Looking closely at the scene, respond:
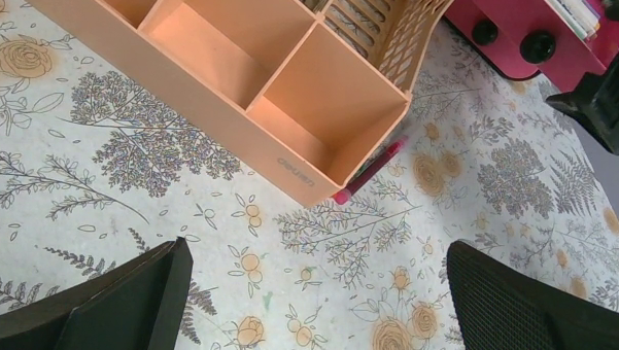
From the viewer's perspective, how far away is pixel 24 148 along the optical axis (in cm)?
24.7

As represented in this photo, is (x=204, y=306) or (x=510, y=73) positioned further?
(x=510, y=73)

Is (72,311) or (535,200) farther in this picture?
(535,200)

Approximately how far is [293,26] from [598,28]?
0.37 m

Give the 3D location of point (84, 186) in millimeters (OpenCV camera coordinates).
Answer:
(-128, 7, 256)

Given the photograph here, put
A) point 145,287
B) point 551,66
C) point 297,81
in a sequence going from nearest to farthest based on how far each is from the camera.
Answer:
point 145,287
point 297,81
point 551,66

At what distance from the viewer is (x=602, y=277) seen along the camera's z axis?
0.53 m

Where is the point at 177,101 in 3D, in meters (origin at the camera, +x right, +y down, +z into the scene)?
(-0.086, -0.048, 0.294)

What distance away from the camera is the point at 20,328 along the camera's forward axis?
0.07 meters

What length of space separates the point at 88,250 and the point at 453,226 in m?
0.31

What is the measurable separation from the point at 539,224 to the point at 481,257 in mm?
440

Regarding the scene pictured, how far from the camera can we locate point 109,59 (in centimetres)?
29.0

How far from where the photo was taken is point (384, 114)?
313mm

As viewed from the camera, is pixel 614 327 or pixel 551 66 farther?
pixel 551 66

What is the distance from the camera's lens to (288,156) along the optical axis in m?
0.29

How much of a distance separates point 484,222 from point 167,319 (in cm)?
38.8

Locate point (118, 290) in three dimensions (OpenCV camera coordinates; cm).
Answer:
(-4.2, 2.6, 9.8)

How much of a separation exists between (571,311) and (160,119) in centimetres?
27.0

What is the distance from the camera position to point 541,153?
22.35 inches

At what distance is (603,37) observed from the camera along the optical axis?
1.495 feet

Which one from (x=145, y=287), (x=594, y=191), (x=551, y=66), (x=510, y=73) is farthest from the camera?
(x=594, y=191)

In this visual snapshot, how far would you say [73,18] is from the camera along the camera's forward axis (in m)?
0.27

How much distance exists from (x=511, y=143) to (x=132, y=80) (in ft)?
1.44
